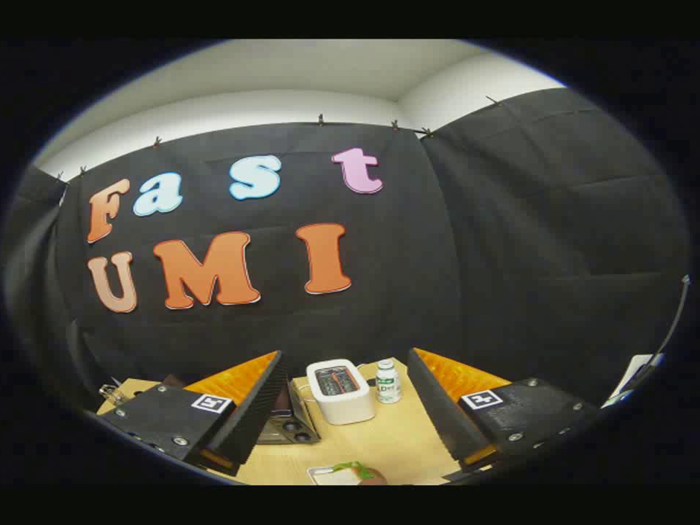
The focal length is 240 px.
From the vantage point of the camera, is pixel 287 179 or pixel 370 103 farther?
pixel 370 103

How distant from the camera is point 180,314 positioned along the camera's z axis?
2.223ft

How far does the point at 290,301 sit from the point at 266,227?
29.8 cm

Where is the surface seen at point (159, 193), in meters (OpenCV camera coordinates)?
(-0.720, -0.312, 0.654)

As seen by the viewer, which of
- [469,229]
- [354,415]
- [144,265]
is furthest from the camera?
[469,229]

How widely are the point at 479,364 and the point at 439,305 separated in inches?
14.77

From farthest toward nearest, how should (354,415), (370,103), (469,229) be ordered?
(370,103) → (469,229) → (354,415)

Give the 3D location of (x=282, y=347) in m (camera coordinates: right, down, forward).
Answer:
(-0.236, 0.340, 0.765)

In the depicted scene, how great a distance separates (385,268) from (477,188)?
1.752 feet

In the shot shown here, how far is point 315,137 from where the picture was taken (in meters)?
0.84

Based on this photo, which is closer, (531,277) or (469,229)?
(531,277)

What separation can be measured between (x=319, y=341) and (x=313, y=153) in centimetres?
80.8

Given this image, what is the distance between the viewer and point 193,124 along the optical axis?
97.5cm

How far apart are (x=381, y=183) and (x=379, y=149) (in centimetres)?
20.0

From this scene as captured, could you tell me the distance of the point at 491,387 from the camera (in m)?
0.09

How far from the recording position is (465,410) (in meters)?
0.07

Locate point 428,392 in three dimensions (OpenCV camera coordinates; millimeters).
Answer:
(42, 79, 104)

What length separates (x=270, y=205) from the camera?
77.2 centimetres

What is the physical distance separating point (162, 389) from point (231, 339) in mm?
775

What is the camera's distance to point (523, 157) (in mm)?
613

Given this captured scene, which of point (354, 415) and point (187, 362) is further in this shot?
point (187, 362)

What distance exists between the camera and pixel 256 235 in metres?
0.75

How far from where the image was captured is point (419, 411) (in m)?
0.48
